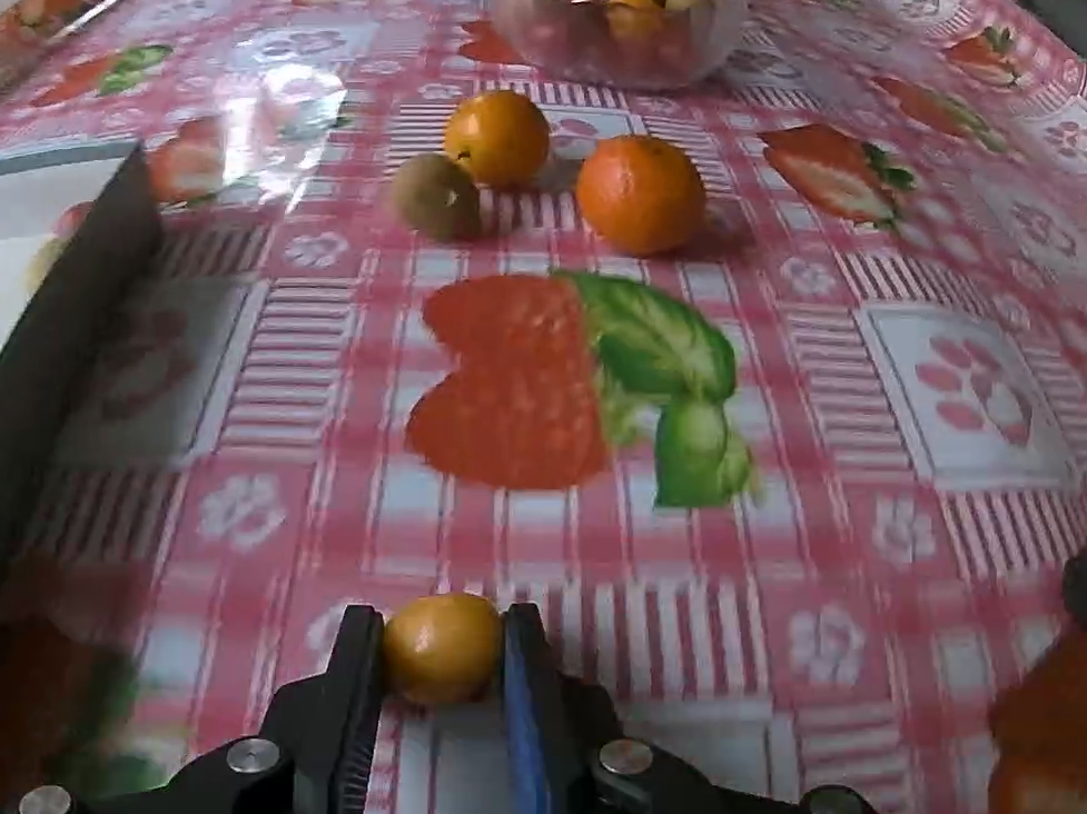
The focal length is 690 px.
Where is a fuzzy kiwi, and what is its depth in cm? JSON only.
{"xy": [436, 196], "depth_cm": 18.9}
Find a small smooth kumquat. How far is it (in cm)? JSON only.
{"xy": [443, 648], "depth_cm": 10.5}
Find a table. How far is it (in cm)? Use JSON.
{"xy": [826, 401], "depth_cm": 16.3}
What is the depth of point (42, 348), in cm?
15.0
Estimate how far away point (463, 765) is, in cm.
11.4
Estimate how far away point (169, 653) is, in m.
0.127
